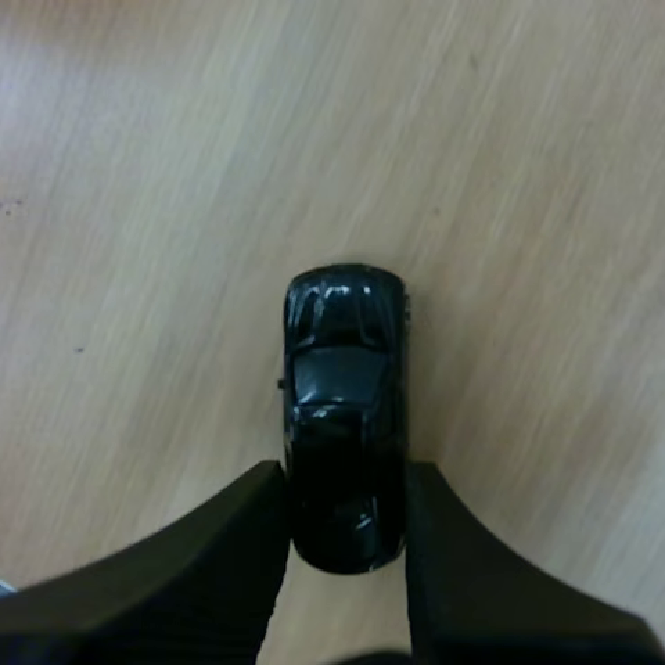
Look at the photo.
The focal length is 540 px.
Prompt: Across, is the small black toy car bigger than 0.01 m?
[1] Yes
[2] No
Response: [1] Yes

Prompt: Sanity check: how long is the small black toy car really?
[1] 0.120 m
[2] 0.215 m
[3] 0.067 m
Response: [3] 0.067 m

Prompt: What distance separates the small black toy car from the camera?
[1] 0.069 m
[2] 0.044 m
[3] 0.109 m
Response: [3] 0.109 m

